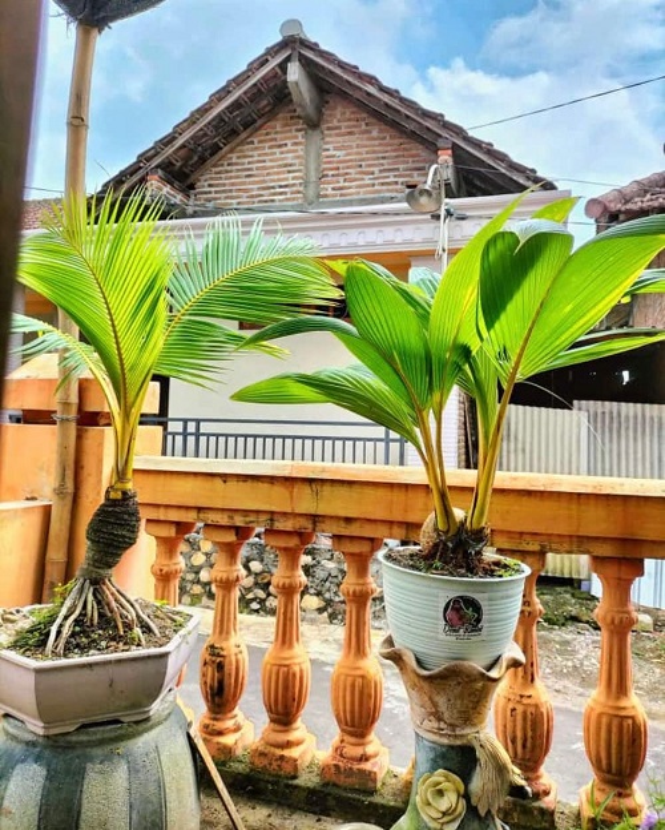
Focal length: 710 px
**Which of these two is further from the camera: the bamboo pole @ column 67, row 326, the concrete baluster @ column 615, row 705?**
The bamboo pole is the farther one.

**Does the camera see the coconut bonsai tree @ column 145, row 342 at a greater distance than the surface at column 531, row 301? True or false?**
True

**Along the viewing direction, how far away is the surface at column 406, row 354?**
It's 1.14m away.

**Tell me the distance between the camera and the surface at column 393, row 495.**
Maybe 1.49m.

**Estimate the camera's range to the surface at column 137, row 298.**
The camera is 1.35m from the surface at column 137, row 298.

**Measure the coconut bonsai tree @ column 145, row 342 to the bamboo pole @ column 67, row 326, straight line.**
It comes to 0.54m.

